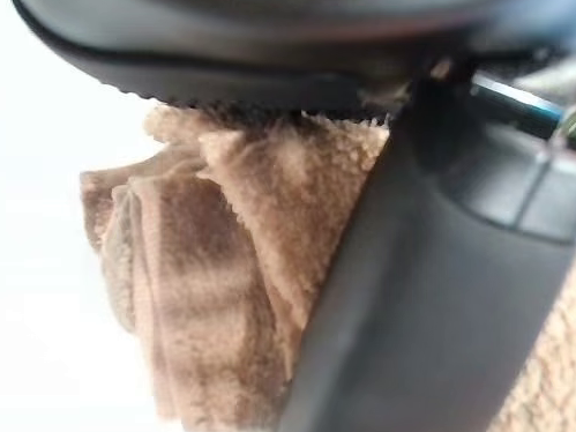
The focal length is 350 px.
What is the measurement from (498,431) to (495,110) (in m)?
0.060

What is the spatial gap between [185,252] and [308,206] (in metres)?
0.029

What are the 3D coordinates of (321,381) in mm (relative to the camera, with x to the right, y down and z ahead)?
(6, 29, 59)

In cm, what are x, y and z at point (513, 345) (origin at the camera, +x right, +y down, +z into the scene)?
(3.4, 1.9, 4.9)

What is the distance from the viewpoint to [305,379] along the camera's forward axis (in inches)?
2.46

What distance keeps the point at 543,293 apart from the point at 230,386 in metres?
0.060

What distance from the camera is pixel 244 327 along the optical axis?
7.4 centimetres

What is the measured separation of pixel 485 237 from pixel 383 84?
0.093 feet

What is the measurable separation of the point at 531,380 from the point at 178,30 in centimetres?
8.8

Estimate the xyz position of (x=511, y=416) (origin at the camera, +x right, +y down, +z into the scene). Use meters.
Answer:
(0.044, 0.040, 0.065)

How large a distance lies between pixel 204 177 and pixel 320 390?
0.160 feet

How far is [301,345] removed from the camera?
0.067 meters

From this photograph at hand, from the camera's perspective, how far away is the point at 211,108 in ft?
0.246

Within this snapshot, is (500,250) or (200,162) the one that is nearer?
(500,250)

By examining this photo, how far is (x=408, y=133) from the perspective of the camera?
52mm

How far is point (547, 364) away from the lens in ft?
0.211

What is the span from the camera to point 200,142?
80mm

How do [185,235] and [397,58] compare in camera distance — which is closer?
[397,58]

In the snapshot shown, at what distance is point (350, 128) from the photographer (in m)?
0.075

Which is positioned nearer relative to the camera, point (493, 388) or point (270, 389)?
point (493, 388)

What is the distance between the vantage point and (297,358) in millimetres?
68
